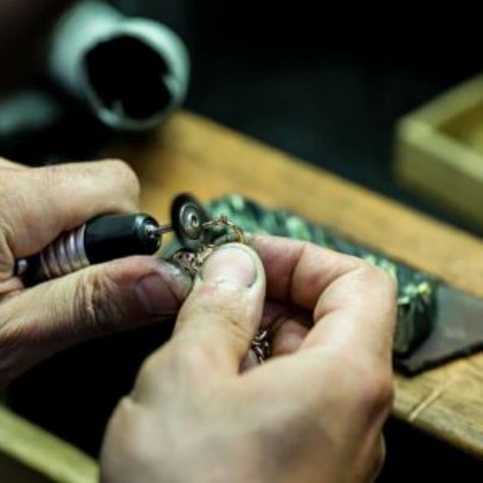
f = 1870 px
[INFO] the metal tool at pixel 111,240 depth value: 63.2 centimeters
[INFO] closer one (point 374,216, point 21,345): point 21,345
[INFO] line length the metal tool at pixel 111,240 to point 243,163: 19.4 centimeters
